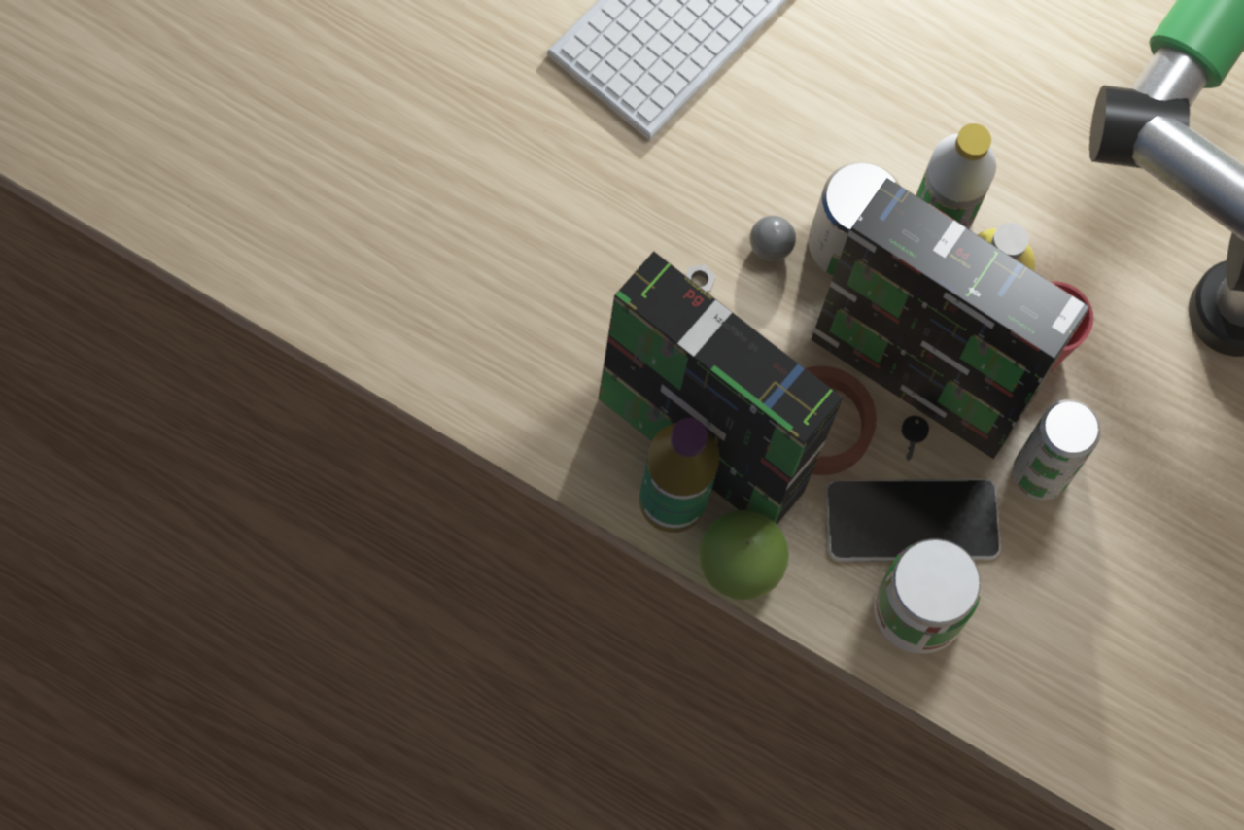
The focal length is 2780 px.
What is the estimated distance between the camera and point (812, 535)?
249.3 centimetres

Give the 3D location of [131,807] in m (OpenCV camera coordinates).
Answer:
(-0.565, 0.452, 3.205)

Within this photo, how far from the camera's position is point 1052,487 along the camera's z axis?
97.44 inches

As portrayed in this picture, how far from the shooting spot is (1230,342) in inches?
100.07

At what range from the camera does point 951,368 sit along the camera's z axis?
7.914 ft

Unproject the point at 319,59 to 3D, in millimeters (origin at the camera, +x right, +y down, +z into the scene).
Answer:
(-285, -334, 2614)

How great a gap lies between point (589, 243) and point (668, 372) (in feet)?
0.91

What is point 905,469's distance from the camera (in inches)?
99.14

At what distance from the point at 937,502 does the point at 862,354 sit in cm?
15.0

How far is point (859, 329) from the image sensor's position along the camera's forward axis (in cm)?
246.4

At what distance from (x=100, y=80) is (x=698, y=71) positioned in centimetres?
55.9

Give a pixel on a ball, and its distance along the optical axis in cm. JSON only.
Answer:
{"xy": [773, 238], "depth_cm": 253.8}

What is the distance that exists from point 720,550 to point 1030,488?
0.972 feet

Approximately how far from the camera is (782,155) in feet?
8.56

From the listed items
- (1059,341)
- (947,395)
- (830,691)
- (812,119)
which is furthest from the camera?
(830,691)

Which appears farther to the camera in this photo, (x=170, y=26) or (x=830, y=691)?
(x=830, y=691)

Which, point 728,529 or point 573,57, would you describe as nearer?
point 728,529

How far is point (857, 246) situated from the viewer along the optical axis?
231.9 centimetres

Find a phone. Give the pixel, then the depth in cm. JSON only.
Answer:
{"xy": [910, 517], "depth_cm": 249.5}
